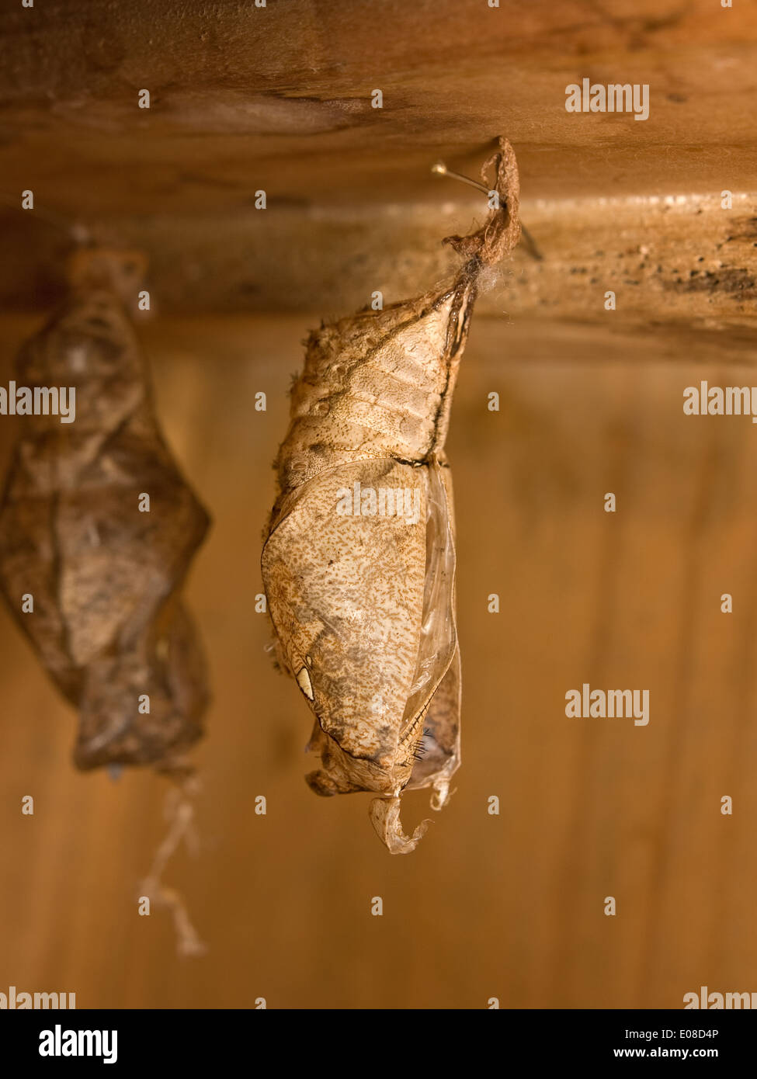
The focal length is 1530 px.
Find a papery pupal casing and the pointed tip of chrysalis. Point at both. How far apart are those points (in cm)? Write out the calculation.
Papery pupal casing: pixel (375, 555), depth ~ 11.3 cm
Pointed tip of chrysalis: pixel (498, 217), depth ~ 11.1 cm
Difference across the image ~ 2.6 cm
Depth difference = 11.3 - 11.1 = 0.2 cm
Straight-line distance = sqrt(difference across the image**2 + depth difference**2) = sqrt(2.6**2 + 0.2**2) = 2.6 cm
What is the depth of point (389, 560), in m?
0.113
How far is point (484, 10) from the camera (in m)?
0.103
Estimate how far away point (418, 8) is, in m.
0.106
